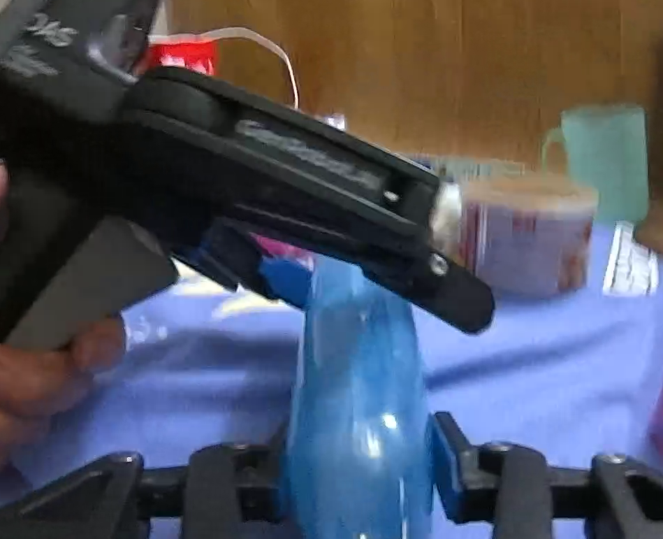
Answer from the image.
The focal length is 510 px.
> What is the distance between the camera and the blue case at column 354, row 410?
12 cm.
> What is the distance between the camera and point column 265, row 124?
12 cm.
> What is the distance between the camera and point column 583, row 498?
8 cm.
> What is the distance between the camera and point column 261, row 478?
9 cm.
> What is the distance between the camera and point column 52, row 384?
14 cm.
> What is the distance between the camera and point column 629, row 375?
24 cm.
